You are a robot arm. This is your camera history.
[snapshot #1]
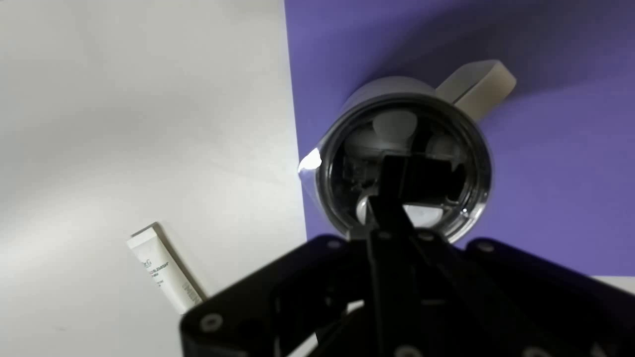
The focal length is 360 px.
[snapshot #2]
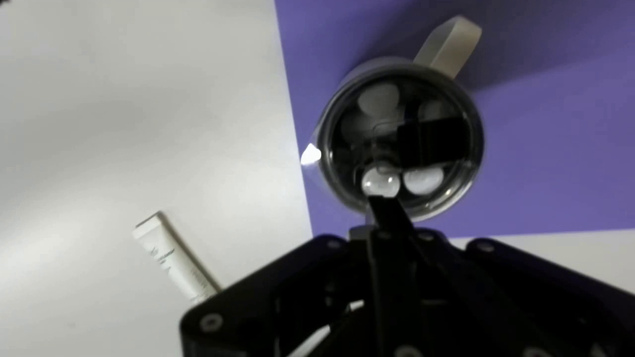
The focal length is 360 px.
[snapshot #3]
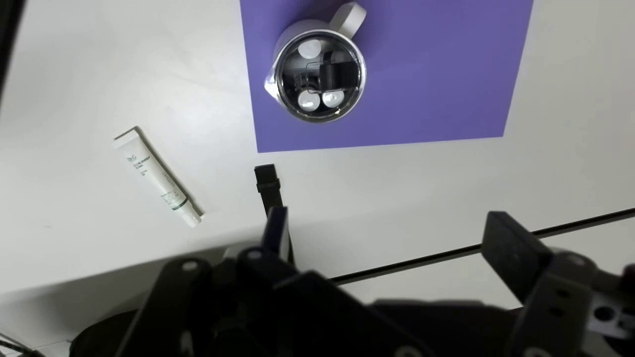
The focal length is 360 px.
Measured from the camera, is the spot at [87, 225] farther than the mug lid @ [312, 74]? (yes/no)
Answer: Yes
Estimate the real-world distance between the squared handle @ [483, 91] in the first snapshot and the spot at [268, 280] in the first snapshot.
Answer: I'd say 142 mm.
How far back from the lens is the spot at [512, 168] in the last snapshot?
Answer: It's 515 mm away.
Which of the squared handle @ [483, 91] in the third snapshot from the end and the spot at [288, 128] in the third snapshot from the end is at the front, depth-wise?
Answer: The squared handle @ [483, 91] in the third snapshot from the end is closest.
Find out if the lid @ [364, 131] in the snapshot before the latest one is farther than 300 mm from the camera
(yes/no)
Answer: No
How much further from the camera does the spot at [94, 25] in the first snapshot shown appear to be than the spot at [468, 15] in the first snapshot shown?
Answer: The spot at [94, 25] in the first snapshot shown is farther by 39 mm.
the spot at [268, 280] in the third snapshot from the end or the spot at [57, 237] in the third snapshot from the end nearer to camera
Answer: Pretty sure it's the spot at [268, 280] in the third snapshot from the end.
